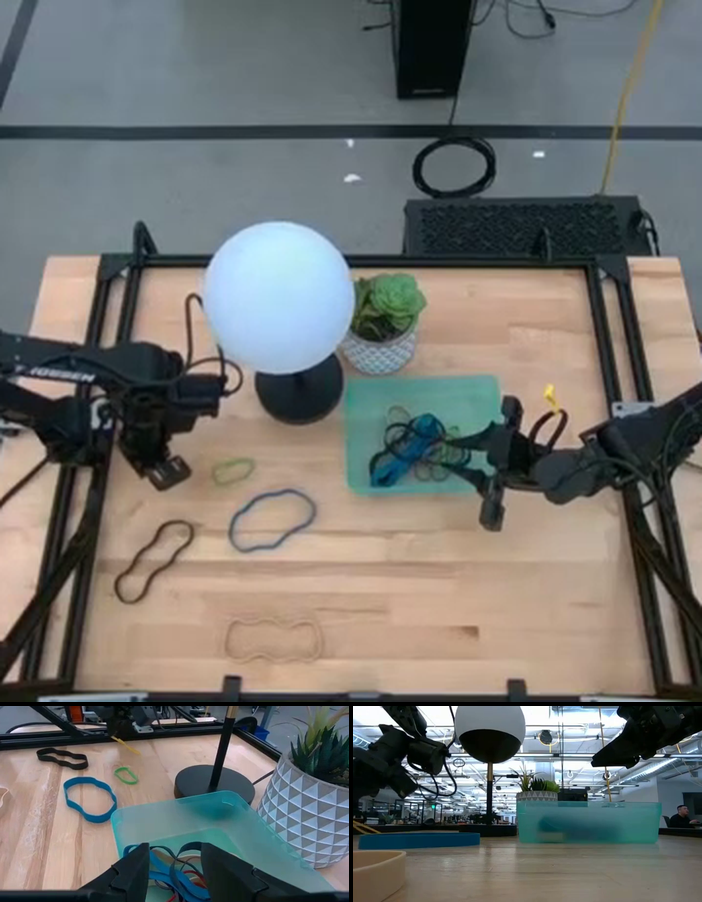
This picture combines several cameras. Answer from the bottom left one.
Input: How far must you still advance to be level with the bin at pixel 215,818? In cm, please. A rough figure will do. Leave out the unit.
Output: 22
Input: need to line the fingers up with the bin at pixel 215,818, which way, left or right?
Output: right
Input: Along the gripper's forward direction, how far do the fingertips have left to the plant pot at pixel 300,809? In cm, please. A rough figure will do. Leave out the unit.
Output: 13
